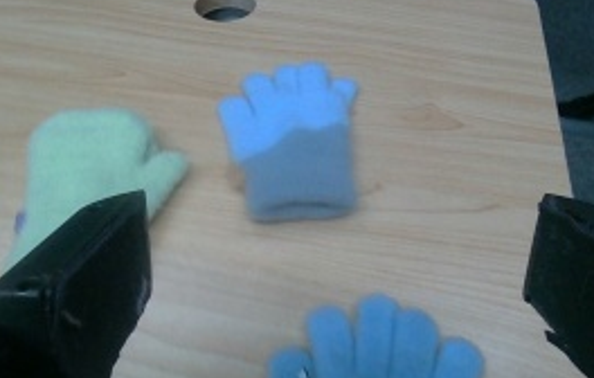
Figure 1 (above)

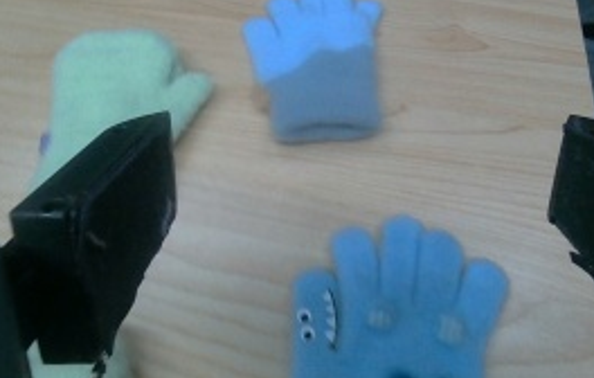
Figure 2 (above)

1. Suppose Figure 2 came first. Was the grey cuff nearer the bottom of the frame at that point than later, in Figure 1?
no
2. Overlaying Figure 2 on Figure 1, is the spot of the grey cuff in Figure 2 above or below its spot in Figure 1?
above
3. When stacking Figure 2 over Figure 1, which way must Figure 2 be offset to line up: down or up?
down
